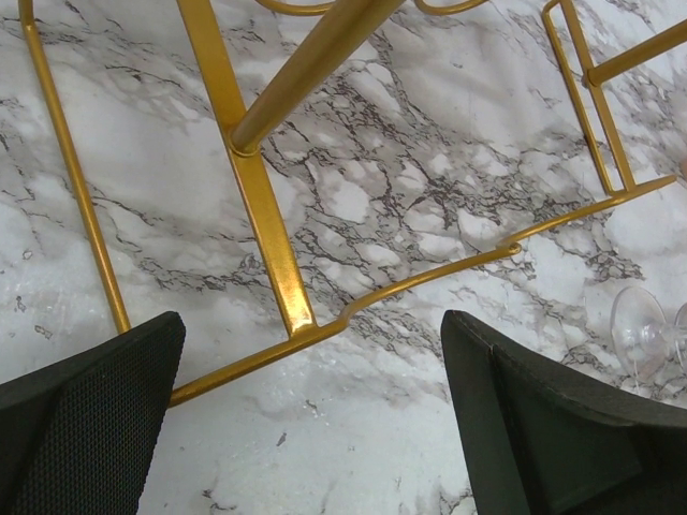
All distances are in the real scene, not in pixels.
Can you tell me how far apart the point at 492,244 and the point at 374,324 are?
0.323 ft

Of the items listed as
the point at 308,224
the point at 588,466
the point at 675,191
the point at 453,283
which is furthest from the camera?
the point at 675,191

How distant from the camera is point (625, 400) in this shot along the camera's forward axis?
0.078 m

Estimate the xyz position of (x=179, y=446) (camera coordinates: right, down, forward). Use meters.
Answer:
(-0.064, 0.074, 0.178)

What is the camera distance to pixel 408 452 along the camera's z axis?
0.744 ft

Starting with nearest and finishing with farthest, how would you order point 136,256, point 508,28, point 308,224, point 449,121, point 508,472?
point 508,472 → point 136,256 → point 308,224 → point 449,121 → point 508,28

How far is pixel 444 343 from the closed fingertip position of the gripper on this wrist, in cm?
4.4

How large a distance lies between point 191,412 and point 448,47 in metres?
0.257

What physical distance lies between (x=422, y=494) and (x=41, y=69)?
9.88 inches

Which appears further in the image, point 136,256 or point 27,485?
point 136,256

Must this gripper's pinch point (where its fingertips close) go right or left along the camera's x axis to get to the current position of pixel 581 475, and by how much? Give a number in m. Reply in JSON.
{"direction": "right", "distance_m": 0.046}

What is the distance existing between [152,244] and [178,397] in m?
0.062

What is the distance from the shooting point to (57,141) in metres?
0.177

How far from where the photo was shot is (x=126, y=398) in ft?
0.347

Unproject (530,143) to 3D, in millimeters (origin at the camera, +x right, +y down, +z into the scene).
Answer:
(127, -77, 317)

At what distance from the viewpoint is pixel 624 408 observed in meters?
0.072

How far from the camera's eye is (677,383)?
1.148 feet

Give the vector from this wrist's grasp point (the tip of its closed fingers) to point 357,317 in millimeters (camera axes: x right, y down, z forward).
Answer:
(17, 8, 78)

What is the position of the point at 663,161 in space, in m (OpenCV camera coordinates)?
(0.274, -0.082, 0.399)

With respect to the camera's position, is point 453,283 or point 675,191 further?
point 675,191

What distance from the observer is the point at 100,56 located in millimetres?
190

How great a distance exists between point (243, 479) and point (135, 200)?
12.2cm

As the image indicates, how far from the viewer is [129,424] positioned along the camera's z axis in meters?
0.107

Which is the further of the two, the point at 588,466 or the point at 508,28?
the point at 508,28

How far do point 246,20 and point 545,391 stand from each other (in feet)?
0.713

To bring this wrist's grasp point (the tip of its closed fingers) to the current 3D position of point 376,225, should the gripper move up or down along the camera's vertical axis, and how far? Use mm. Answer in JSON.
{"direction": "up", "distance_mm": 37}

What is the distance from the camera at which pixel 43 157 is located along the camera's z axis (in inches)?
6.83
